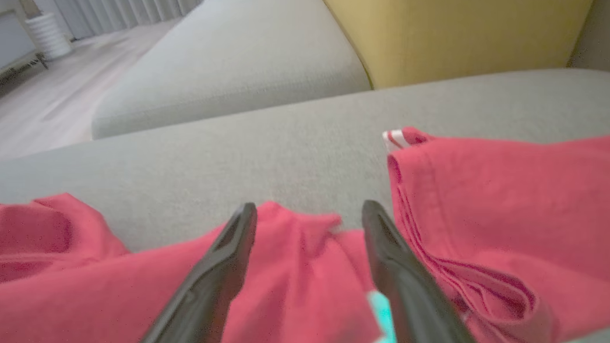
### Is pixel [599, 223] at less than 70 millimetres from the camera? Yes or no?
No

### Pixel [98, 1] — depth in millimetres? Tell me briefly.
Along the camera's viewing axis, pixel [98, 1] is 3119 millimetres out.

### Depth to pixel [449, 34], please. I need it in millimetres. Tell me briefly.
Pixel [449, 34] lies at roughly 421 millimetres from the camera.

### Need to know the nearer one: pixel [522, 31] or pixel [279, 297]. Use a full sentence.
In this photo, of pixel [522, 31] and pixel [279, 297], the one closer to the camera is pixel [279, 297].

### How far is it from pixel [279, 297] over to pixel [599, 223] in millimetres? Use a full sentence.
The segment joining pixel [279, 297] and pixel [599, 223] has a length of 154 millimetres.

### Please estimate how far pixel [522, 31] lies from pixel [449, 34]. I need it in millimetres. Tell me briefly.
The 3D distance between pixel [522, 31] and pixel [449, 34] comes to 110 millimetres.

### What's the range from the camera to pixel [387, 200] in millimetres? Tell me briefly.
The depth of pixel [387, 200] is 198 millimetres.

